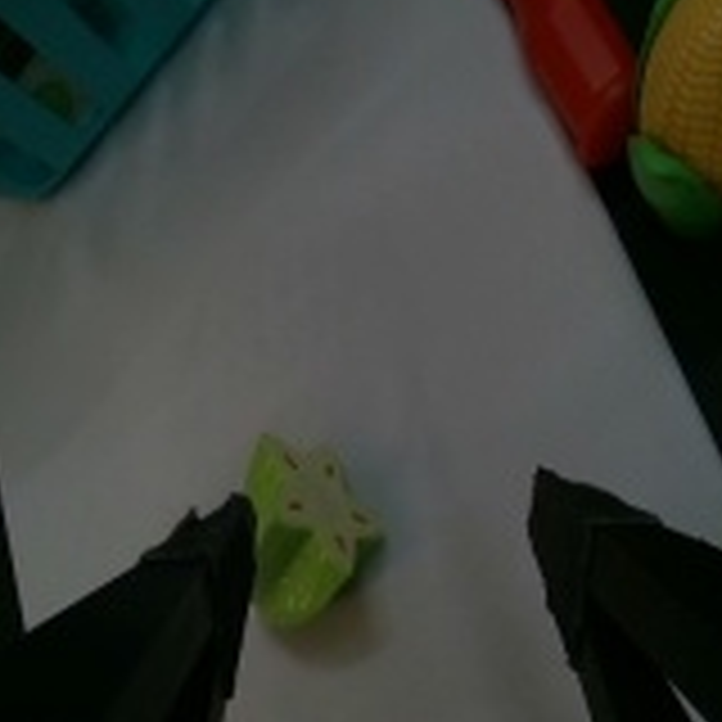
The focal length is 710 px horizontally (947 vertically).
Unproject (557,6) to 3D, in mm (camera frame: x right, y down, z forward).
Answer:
(56, -76, 208)

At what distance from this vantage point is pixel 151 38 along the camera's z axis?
0.267 meters

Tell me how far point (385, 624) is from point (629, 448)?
7.9 centimetres

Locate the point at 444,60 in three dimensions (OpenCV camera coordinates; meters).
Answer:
(0.028, -0.074, 0.241)

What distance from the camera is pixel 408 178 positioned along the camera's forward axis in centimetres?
23.6

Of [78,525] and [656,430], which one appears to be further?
[78,525]

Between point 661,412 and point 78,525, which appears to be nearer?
point 661,412

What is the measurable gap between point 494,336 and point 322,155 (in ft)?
0.263

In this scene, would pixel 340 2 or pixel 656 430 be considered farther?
pixel 340 2

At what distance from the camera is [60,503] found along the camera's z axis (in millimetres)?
266

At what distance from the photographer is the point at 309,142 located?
25.4 cm

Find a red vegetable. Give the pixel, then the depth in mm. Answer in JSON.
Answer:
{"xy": [570, 42], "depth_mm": 204}

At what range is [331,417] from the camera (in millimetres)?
229

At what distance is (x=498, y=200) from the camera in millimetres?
223

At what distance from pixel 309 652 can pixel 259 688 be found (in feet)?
0.063

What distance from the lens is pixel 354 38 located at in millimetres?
256

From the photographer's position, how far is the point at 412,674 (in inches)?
7.95

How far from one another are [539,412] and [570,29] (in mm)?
82
